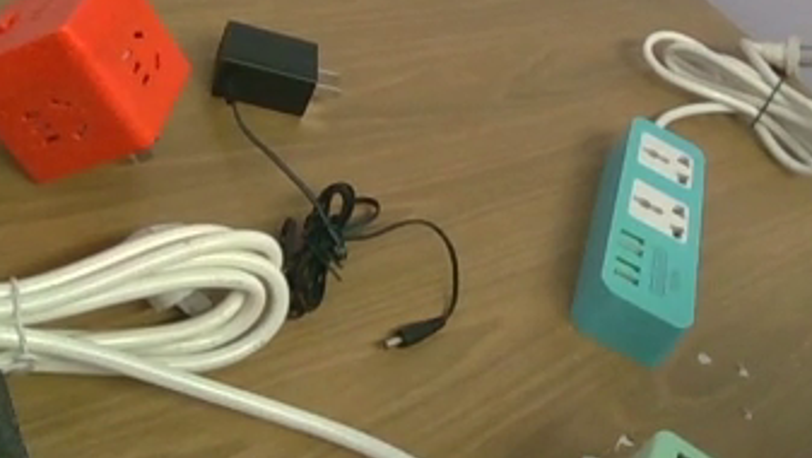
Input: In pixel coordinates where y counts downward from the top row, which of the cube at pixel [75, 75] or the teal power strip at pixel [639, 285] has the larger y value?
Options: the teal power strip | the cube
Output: the teal power strip
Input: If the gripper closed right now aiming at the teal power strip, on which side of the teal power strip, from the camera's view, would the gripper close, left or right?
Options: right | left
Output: left
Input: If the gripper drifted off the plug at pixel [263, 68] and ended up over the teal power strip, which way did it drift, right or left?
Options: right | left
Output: right
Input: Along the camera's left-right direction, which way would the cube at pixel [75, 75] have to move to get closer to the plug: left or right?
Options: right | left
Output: right
